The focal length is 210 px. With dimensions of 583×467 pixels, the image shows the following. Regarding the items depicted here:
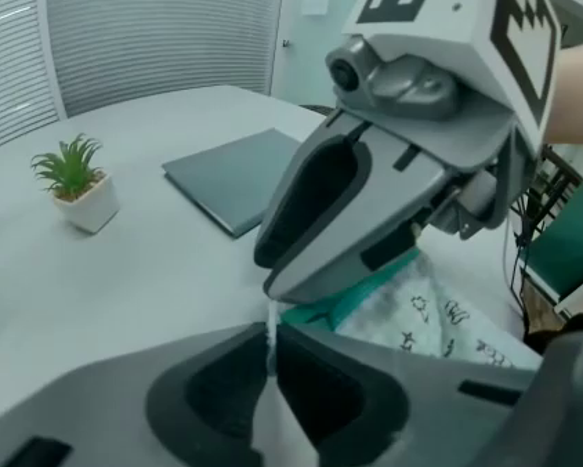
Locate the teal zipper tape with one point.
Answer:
(351, 300)

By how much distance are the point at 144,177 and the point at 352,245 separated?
264 millimetres

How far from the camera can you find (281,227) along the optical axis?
0.14 m

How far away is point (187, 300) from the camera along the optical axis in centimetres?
13.9

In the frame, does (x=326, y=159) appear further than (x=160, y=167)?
No

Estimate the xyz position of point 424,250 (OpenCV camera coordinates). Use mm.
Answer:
(147, 20, 212)

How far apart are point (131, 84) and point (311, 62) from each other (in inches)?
68.21

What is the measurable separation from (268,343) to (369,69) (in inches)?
6.03

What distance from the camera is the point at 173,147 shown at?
286 millimetres

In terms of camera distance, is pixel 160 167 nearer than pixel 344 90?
No

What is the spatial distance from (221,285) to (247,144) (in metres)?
0.22

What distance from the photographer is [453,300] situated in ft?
0.46

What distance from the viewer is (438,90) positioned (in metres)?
0.08

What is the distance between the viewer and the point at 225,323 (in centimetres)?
13.4

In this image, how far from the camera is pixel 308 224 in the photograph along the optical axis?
14.4 cm

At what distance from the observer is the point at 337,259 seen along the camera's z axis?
103mm

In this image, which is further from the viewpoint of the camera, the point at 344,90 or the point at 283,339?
the point at 344,90

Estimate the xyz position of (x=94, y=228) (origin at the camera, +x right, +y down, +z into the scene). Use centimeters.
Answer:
(-19.0, -0.2, 15.3)
